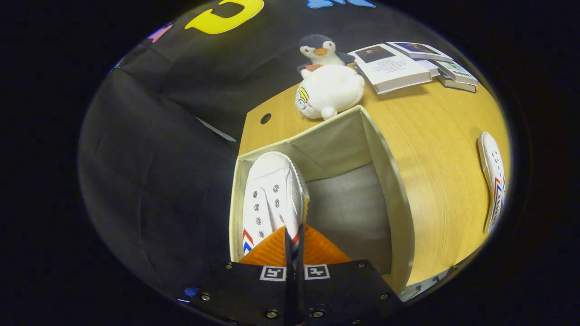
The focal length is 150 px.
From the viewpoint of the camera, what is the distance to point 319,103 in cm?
31.5

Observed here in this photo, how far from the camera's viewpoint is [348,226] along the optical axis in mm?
256

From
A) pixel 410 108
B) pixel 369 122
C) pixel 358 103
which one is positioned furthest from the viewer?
pixel 358 103

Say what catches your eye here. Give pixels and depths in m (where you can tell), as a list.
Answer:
- plush penguin (328, 85): 0.283 m
- open storage box (392, 190)
- wood bench (435, 149)

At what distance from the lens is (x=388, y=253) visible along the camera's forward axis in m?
0.188

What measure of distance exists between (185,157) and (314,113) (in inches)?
25.38

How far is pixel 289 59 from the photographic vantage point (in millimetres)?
476

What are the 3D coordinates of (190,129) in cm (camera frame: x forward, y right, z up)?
(63.8, -56.5, 24.3)

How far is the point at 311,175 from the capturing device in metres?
0.298

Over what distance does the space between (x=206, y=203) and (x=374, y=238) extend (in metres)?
0.713

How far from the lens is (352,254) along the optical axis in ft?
0.746

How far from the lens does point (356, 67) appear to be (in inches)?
13.53

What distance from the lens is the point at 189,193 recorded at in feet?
1.868

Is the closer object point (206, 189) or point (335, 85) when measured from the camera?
point (335, 85)

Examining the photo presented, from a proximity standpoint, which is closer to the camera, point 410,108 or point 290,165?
point 290,165

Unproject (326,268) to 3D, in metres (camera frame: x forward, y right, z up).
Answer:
(0.065, 0.018, -0.064)

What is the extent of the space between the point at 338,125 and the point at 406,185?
19.0 centimetres

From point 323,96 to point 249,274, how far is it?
363 mm
